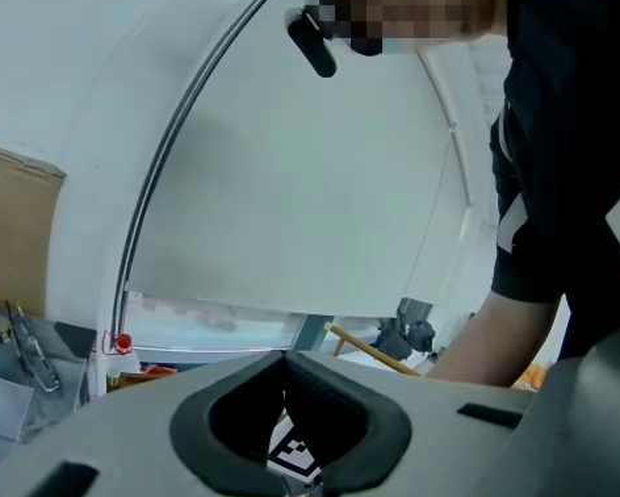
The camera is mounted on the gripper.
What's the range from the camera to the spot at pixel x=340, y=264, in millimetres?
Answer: Looks like 892 millimetres.
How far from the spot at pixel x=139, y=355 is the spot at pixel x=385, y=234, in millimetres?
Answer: Around 1277 millimetres, point to point.
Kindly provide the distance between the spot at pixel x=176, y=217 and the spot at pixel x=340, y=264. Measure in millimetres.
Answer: Just about 679 millimetres.
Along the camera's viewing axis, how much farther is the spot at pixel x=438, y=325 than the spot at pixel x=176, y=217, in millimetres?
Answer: Estimated 2519 millimetres.
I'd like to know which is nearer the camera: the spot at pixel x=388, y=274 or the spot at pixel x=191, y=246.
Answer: Going with the spot at pixel x=191, y=246.
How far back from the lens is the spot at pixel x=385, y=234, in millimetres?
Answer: About 1105 millimetres.
